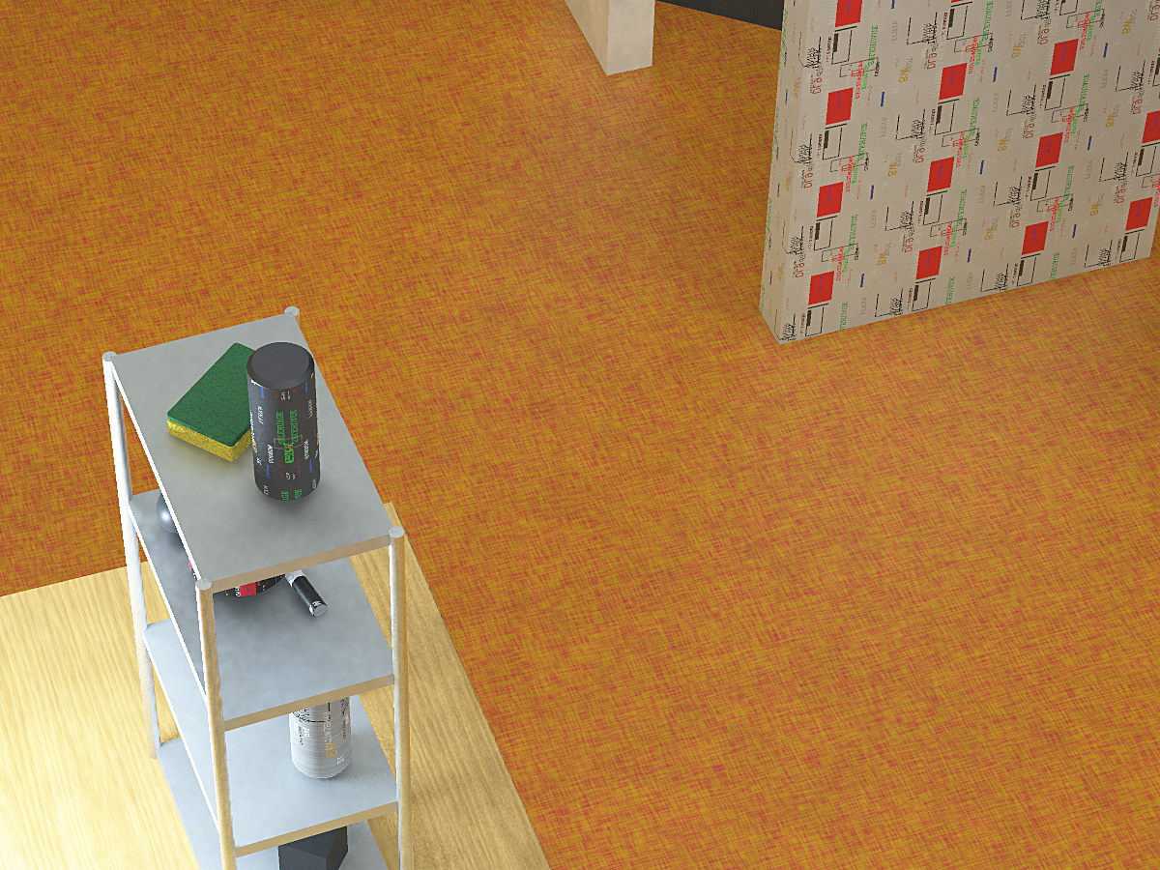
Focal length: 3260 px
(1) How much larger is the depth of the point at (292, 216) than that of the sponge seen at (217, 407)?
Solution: 6.2 ft.
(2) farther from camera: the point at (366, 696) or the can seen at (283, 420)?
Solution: The point at (366, 696).
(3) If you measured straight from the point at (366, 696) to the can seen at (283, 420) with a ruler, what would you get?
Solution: 2.2 ft.
